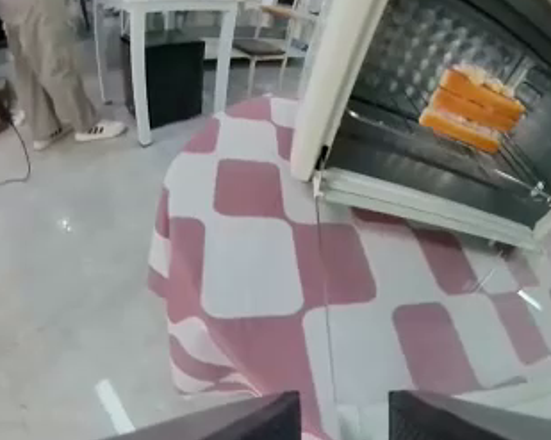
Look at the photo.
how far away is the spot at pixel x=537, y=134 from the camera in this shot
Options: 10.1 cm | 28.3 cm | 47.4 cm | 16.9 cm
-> 28.3 cm
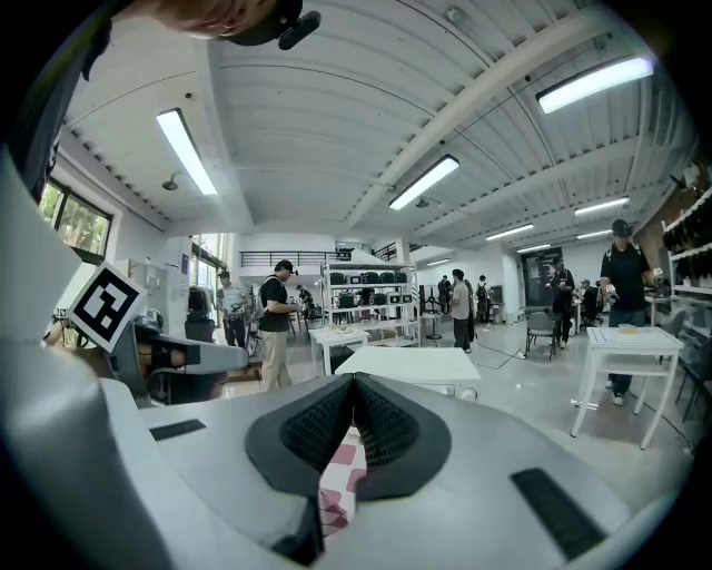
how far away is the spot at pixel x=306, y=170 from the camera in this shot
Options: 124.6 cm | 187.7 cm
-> 187.7 cm
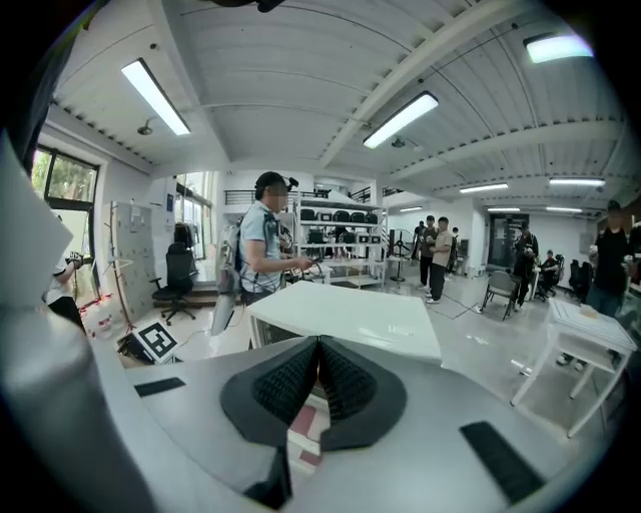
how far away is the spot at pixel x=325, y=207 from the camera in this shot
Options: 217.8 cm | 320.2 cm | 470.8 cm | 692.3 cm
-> 320.2 cm
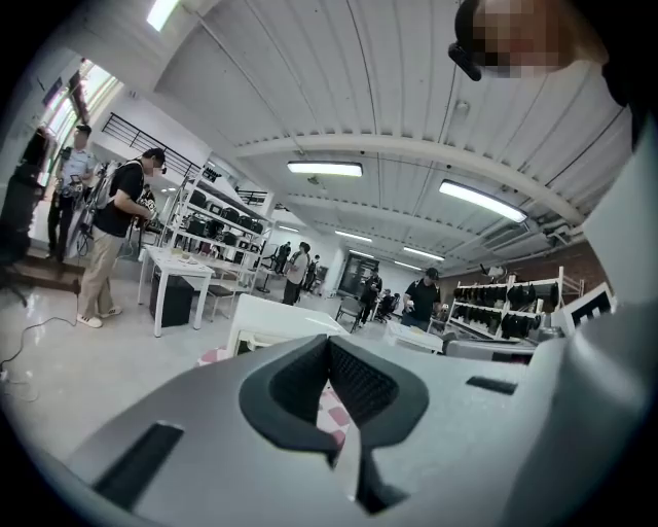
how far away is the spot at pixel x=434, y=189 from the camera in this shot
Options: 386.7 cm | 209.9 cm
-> 209.9 cm
